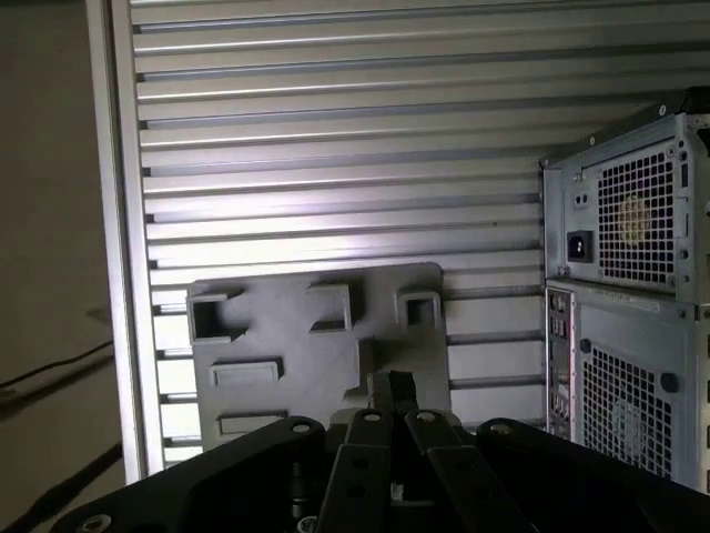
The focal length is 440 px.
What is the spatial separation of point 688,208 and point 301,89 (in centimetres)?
28.8

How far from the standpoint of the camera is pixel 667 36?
0.357m

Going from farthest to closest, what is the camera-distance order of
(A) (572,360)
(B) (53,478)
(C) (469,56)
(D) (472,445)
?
(B) (53,478) > (C) (469,56) > (A) (572,360) > (D) (472,445)

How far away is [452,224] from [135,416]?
0.324m

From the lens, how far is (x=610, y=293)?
0.894ft

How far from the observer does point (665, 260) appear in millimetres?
235

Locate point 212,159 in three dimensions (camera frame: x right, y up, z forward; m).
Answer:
(-0.123, 0.096, 0.374)

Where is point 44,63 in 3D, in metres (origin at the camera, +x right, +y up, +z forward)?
(-0.833, 0.555, 1.162)

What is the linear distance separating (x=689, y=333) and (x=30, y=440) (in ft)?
5.081

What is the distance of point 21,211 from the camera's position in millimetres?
1188

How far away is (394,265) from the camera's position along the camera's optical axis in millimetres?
372

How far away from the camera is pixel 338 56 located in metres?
0.365

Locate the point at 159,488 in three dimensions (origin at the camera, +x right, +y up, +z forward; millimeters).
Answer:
(-38, -42, 84)

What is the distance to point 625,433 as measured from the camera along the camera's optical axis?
264mm

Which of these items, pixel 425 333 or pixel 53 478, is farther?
pixel 53 478

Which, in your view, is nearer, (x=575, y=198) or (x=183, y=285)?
(x=575, y=198)

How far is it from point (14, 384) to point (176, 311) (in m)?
1.188

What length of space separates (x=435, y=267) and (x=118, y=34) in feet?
1.095

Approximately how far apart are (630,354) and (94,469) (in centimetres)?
75.4

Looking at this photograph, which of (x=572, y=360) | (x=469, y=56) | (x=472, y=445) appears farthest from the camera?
(x=469, y=56)

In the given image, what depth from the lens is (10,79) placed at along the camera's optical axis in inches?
45.98

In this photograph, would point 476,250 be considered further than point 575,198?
Yes

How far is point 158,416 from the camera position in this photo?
38.6 centimetres
